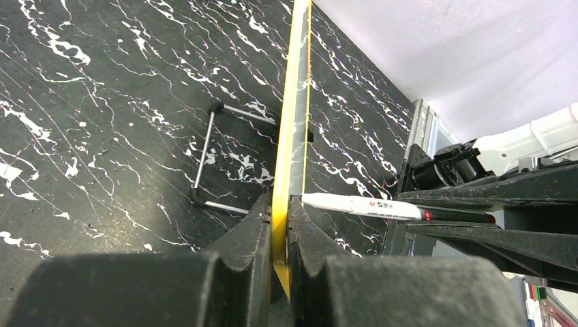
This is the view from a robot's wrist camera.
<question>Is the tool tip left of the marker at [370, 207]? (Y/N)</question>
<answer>Y</answer>
